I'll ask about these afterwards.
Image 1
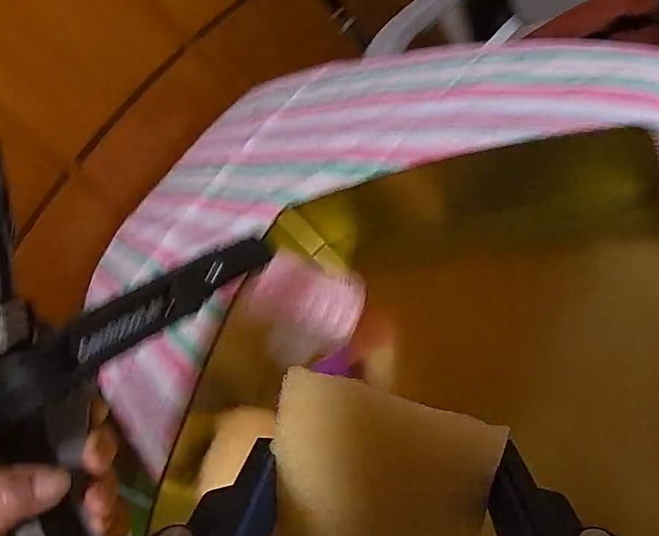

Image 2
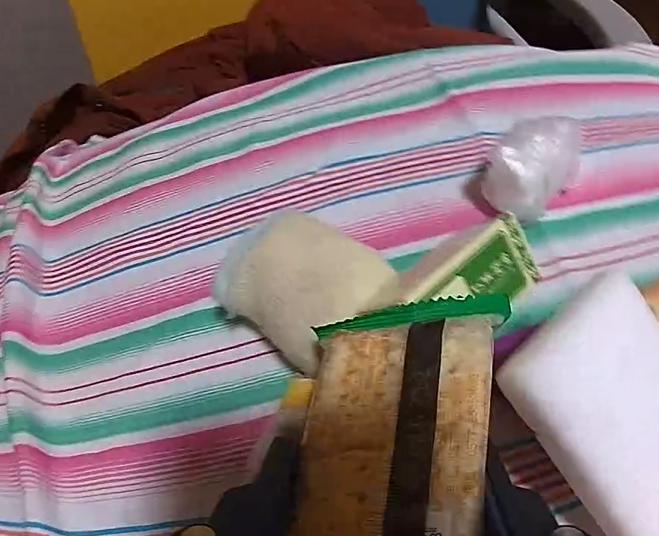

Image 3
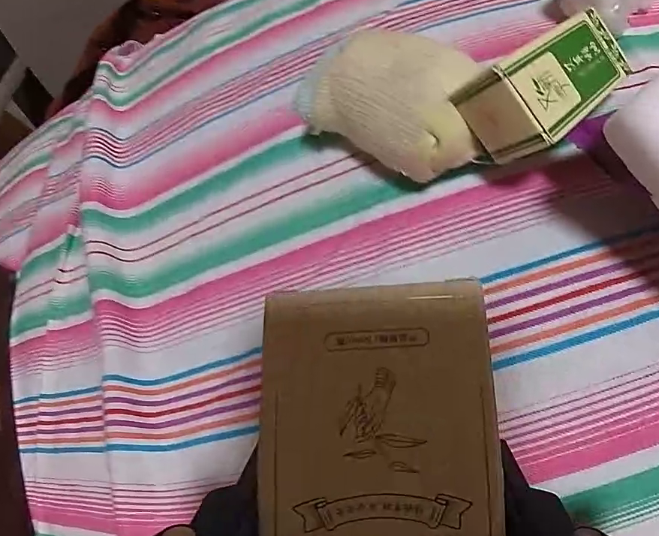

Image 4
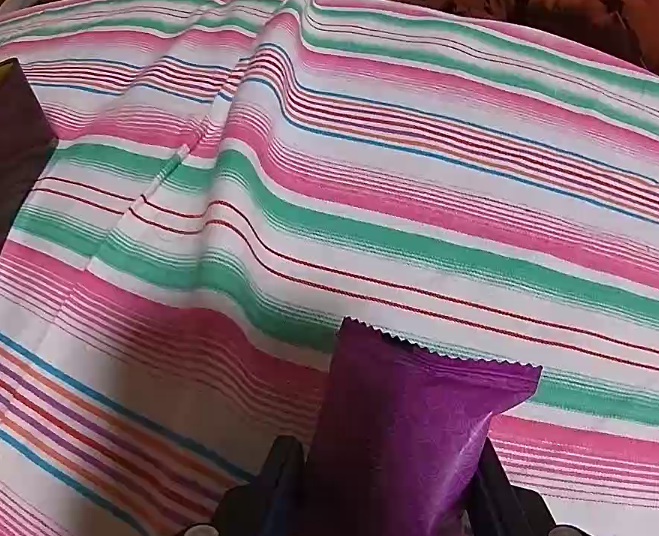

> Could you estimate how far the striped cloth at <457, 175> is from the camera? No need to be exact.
196mm
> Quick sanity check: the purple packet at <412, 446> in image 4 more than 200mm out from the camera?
no
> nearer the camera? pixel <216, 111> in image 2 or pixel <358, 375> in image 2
pixel <358, 375> in image 2
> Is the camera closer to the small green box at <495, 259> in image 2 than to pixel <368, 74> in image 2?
yes
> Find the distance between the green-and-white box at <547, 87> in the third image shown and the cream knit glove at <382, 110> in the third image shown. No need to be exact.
60mm
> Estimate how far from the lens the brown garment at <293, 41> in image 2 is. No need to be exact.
357mm
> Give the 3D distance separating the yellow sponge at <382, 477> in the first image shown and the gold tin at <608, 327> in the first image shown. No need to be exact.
164mm
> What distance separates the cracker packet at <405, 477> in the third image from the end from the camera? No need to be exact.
94mm
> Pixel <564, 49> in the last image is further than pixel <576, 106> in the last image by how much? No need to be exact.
34mm
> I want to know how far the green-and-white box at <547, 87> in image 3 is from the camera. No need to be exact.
128mm
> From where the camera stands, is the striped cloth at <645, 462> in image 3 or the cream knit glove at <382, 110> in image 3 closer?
the striped cloth
